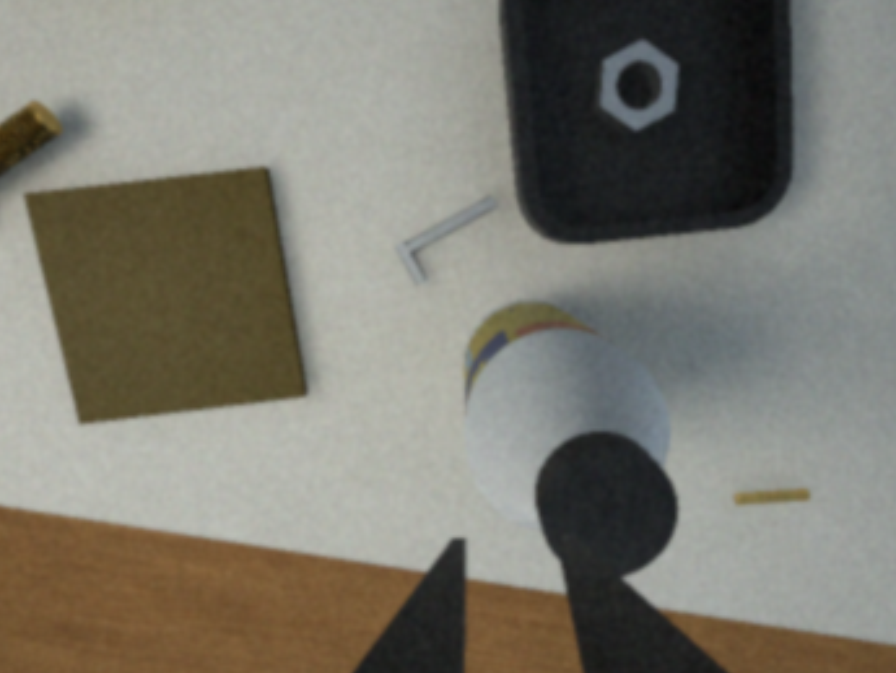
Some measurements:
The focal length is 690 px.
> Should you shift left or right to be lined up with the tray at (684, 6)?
Confirmed: right.
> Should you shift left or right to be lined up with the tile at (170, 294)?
Confirmed: left.
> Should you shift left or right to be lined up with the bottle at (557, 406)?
Confirmed: right.
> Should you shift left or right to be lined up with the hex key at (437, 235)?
Confirmed: left.
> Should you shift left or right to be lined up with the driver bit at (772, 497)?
Confirmed: right.
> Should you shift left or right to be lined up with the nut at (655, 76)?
Confirmed: right.
